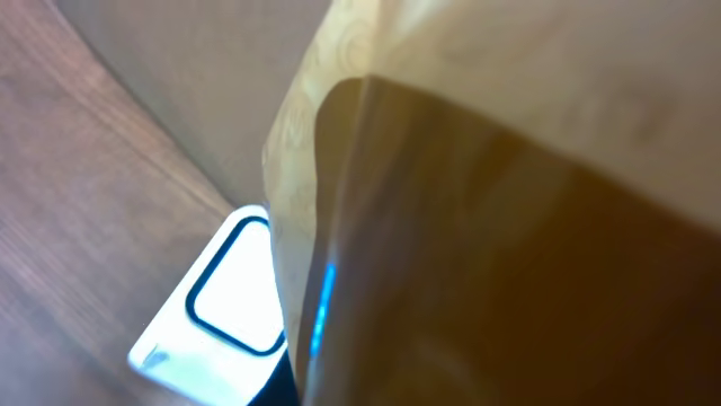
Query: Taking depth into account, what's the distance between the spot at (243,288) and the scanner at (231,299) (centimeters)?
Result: Just about 1.1 centimeters.
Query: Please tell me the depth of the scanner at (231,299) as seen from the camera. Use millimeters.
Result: The scanner at (231,299) sits about 243 millimeters away.
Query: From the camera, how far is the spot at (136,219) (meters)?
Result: I'd estimate 0.305 meters.
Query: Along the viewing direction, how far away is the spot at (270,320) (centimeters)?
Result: Roughly 25.0 centimeters from the viewpoint.
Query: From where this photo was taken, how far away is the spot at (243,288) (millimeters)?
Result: Roughly 249 millimeters.
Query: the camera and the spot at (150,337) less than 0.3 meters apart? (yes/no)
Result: yes
